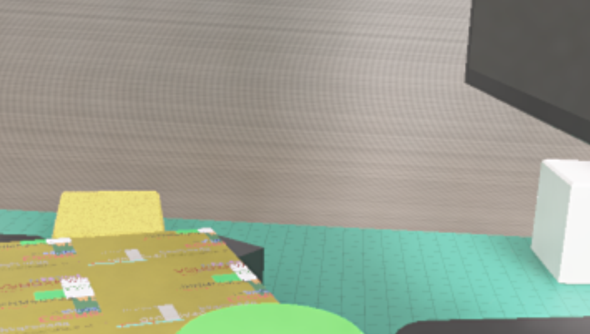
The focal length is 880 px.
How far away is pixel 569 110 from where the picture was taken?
0.444 metres

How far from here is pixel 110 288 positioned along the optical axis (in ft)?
1.317

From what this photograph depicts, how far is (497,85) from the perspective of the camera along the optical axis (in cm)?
55.5

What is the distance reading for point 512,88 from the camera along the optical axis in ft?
1.734
